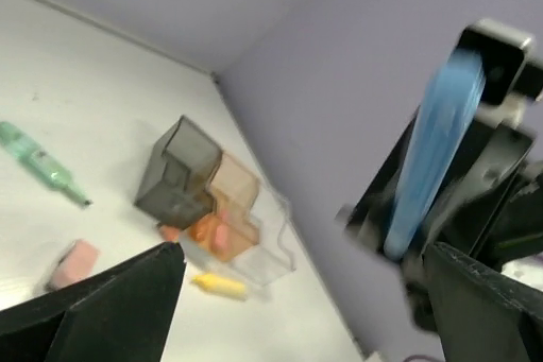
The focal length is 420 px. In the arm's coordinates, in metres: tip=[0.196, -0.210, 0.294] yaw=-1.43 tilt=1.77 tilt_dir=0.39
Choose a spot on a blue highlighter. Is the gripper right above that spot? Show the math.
Blue highlighter: pixel (455, 89)
Where the gripper would land: (301, 249)
Gap right in the image ≈ -0.020 m, after correcting for the viewing angle (in raw pixels, the point is right of the landing spot)
Gap up in the image ≈ -0.009 m, after correcting for the viewing angle (in raw pixels, the point is above the landing spot)
Image right, in the arm's axes = (cos(yaw), sin(yaw)) = (cos(-1.43), sin(-1.43)) = (0.140, -0.990)
Image up, in the arm's axes = (-sin(yaw), cos(yaw)) = (0.990, 0.140)
Move = gap right · image right + gap up · image up = -0.020 · (0.140, -0.990) + (-0.009) · (0.990, 0.140) = (-0.012, 0.019) m
New position = tip + move = (0.196, -0.210) + (-0.012, 0.019) = (0.184, -0.191) m
Length of the move = √((-0.012)² + 0.019²) = 0.022 m
Lined up (within 0.02 m)? 0.022 ≥ 0.02, so no
